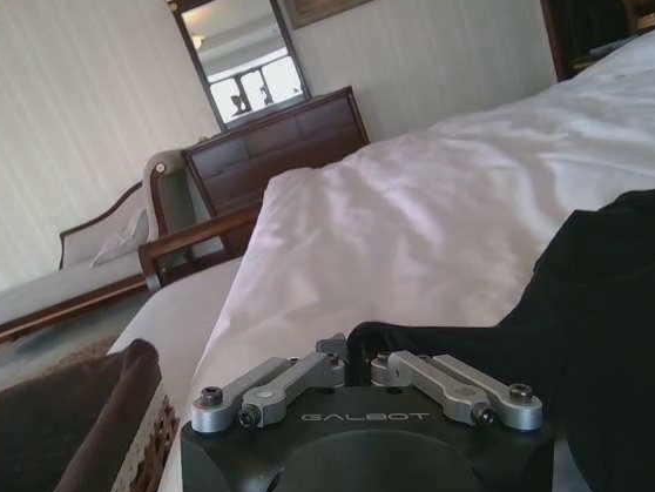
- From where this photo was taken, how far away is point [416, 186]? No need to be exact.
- About 0.7 meters.
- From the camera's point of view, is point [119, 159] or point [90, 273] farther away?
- Point [119, 159].
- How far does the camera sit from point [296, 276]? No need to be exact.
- About 0.5 meters.
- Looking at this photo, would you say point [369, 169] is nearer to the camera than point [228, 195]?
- Yes.
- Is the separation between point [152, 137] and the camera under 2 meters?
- No.
